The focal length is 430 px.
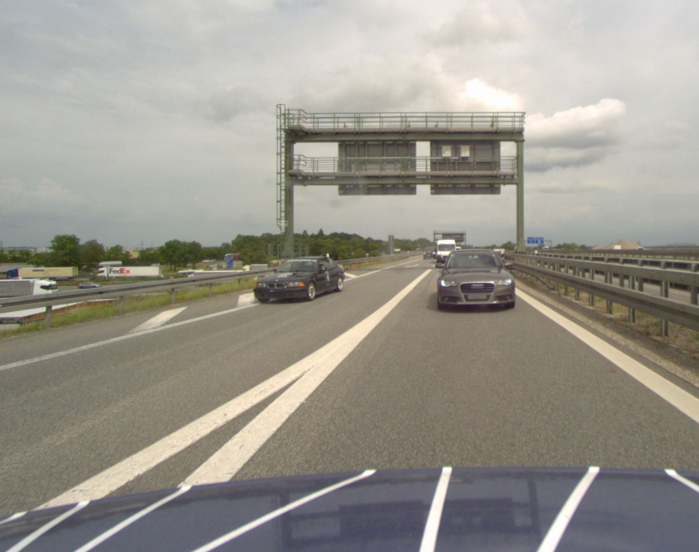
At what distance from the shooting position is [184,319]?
12.6 m

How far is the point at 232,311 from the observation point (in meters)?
13.7

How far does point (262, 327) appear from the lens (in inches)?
404

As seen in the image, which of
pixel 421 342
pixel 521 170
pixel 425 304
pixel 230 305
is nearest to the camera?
pixel 421 342

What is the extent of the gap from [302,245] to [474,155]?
12893 mm

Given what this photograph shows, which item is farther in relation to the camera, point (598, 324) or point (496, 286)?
point (496, 286)

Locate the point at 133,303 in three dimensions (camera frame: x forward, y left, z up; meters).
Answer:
(15.79, 6.56, -0.81)

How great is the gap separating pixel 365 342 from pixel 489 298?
4.76m

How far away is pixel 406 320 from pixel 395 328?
3.39 feet

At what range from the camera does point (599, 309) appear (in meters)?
9.96

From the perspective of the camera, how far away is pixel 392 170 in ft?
95.4

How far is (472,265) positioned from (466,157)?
18710 mm

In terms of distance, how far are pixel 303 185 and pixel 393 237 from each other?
36.7m

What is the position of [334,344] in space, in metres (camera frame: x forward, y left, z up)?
(7.95, 0.18, -1.18)

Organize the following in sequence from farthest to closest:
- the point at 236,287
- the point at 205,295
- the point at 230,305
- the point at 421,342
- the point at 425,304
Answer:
the point at 236,287 → the point at 205,295 → the point at 230,305 → the point at 425,304 → the point at 421,342

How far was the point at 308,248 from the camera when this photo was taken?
31.7 metres

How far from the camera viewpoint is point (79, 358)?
8.61m

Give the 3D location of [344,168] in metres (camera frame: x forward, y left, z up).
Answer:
(30.09, 0.15, 7.31)

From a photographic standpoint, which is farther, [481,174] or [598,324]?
[481,174]

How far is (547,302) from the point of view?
1130cm

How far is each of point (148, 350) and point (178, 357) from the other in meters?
1.15

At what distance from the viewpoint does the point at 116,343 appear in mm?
9725

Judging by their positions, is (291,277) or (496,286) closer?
(496,286)
